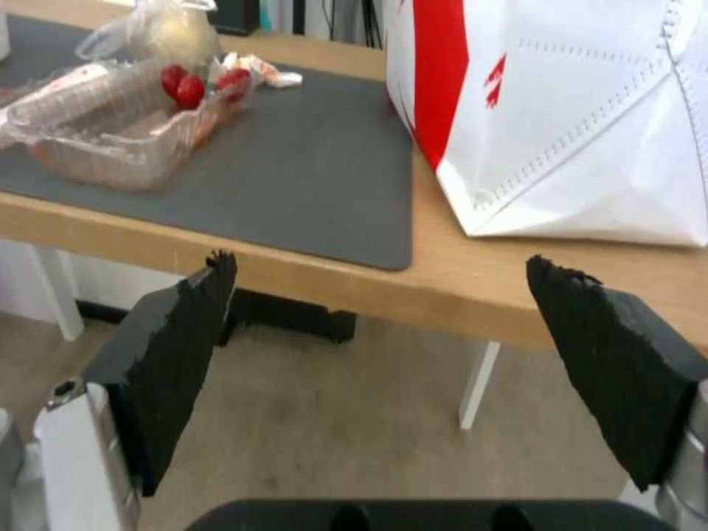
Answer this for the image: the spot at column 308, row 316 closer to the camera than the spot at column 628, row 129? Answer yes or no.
no
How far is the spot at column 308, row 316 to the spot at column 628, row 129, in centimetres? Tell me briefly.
Looks like 111.2 centimeters.
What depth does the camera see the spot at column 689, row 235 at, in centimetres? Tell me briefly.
Roughly 26.9 centimeters from the viewpoint.
